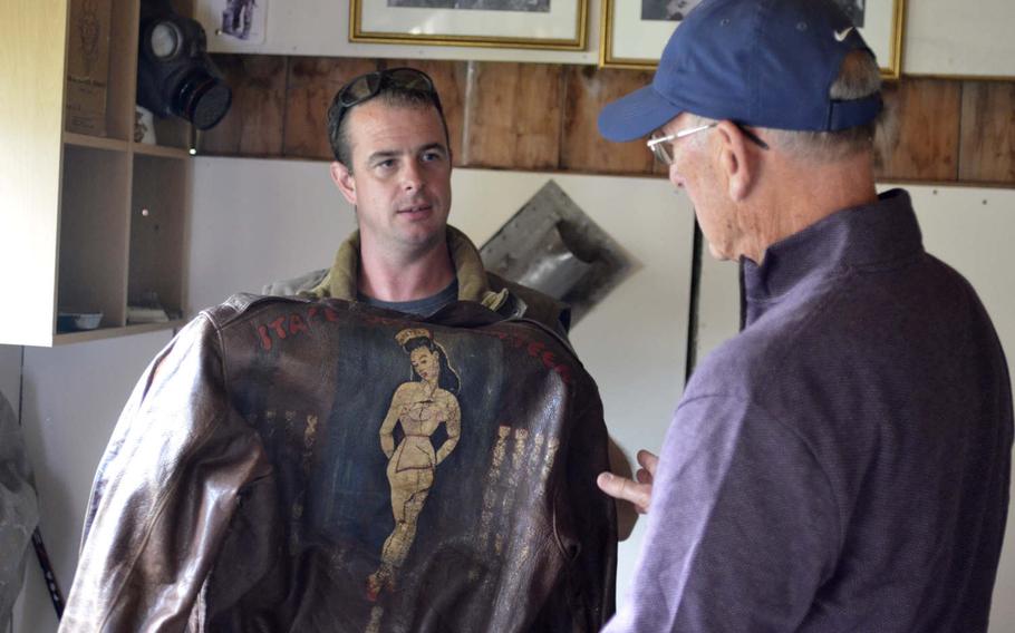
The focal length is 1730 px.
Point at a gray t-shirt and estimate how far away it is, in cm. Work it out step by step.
Location: (417, 303)
Edges: (357, 300), (457, 298)
Size in the image = sqrt((457 - 357)**2 + (300 - 298)**2) = 100 px
Actual size ~ 14.0 cm
Depth = focal length * actual size / size in the image = 1730 * 14.0 / 100 = 242.2 cm
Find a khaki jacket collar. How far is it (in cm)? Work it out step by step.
Location: (460, 259)
Edges: (328, 272), (506, 290)
Size in the image = sqrt((506 - 328)**2 + (290 - 272)**2) = 179 px
Actual size ~ 24.8 cm
Depth = focal length * actual size / size in the image = 1730 * 24.8 / 179 = 239.7 cm
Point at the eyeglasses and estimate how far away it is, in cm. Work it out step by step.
Location: (667, 140)
Edges: (648, 146), (760, 137)
Size in the image = sqrt((760 - 648)**2 + (146 - 137)**2) = 112 px
Actual size ~ 11.0 cm
Depth = focal length * actual size / size in the image = 1730 * 11.0 / 112 = 169.9 cm
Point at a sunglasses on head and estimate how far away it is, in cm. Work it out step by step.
Location: (383, 81)
Edges: (336, 95), (431, 79)
Size in the image = sqrt((431 - 336)**2 + (95 - 79)**2) = 96 px
Actual size ~ 13.5 cm
Depth = focal length * actual size / size in the image = 1730 * 13.5 / 96 = 243.3 cm
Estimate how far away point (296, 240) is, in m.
2.745
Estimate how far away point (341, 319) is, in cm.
203.9
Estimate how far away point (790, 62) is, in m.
1.615
